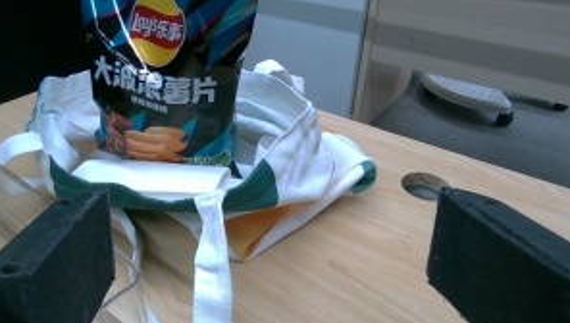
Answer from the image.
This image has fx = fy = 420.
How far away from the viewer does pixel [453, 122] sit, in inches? 73.8 in
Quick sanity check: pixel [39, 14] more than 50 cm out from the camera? Yep
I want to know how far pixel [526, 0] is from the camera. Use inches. 49.4 in
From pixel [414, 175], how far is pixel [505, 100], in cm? 155.9 cm
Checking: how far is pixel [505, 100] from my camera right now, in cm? 181.9 cm
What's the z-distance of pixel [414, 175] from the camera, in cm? 47.4 cm
